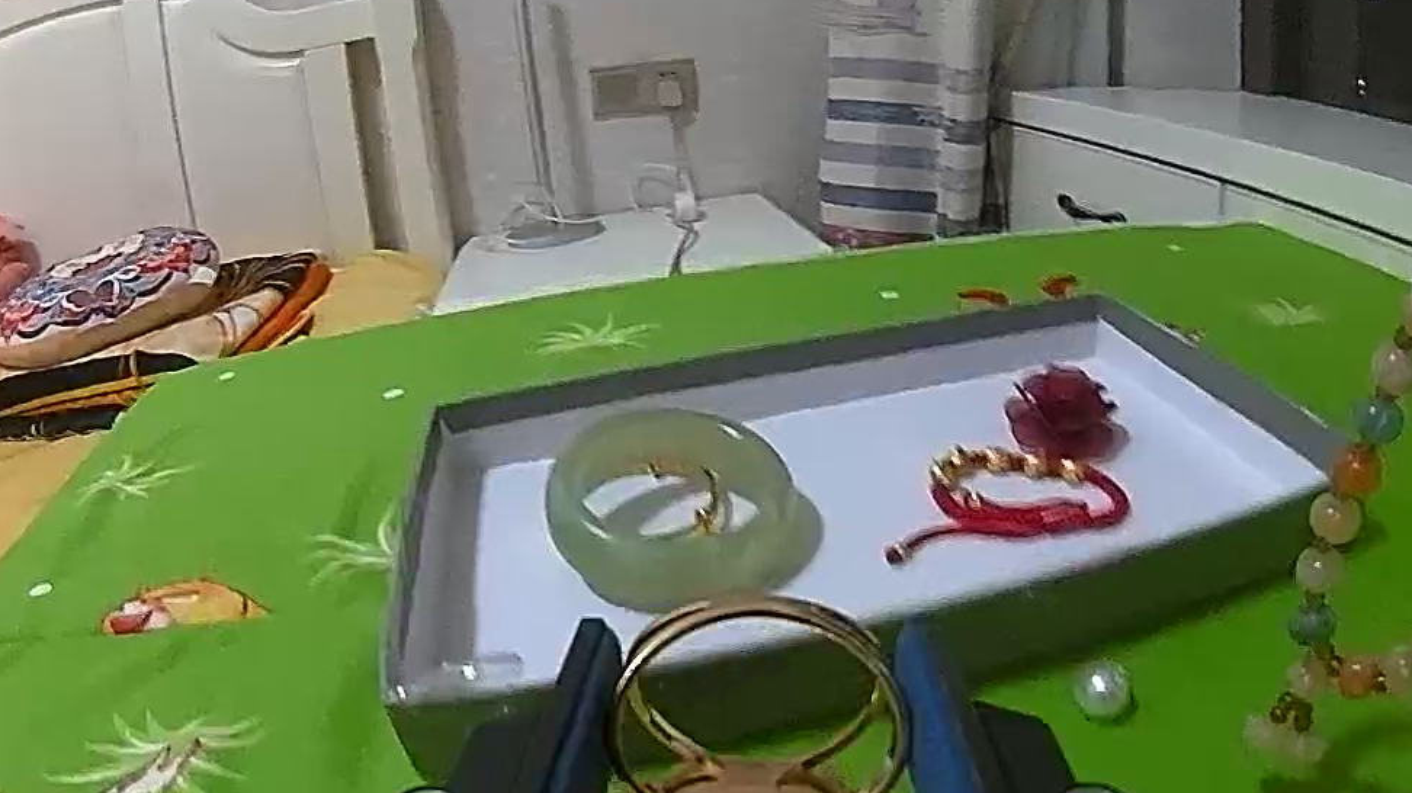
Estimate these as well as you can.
**Would it be wrong to say the pearl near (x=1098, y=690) is in the left half of the picture?**
Yes.

**Does the pearl fall short of being as far from the camera as the red cloth flower near (x=1058, y=416)?**
Yes.

**Consider two claims. First: the pearl is farther from the lens than the red cloth flower near (x=1058, y=416). Second: the red cloth flower near (x=1058, y=416) is farther from the lens than the pearl. Which one is correct, the first claim or the second claim?**
The second claim.

**Suppose the image is mirrored across its horizontal midline. Is the pearl then right or left of centre?**
Right.

